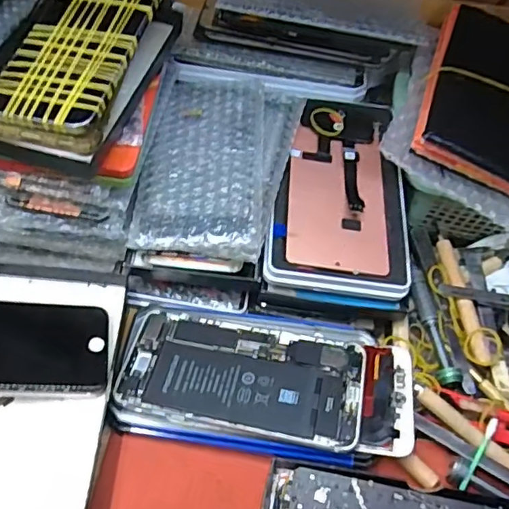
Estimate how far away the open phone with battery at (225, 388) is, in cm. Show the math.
Edges: (124, 359), (362, 395)
True span: about 15.9 cm
Span in pixels = sqrt((362 - 124)^2 + (395 - 359)^2) = 241 px
Focal length: about 540 px
Depth = focal length * true span / span in pixels = 540 * 15.9 / 241 = 35.6 cm
